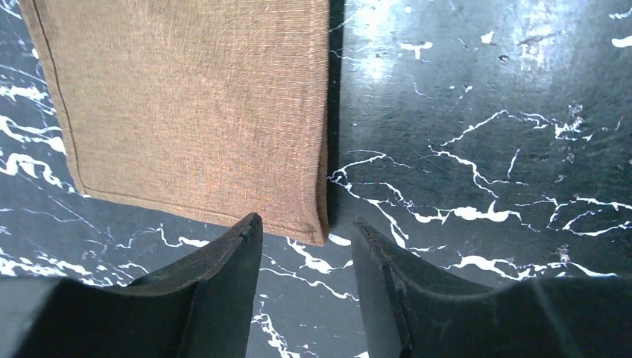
Counting only the direction the gripper points, the coarse woven brown napkin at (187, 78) is ahead of the jaw tips by 11.8 centimetres.
Relative to the end effector, the coarse woven brown napkin falls on the left.
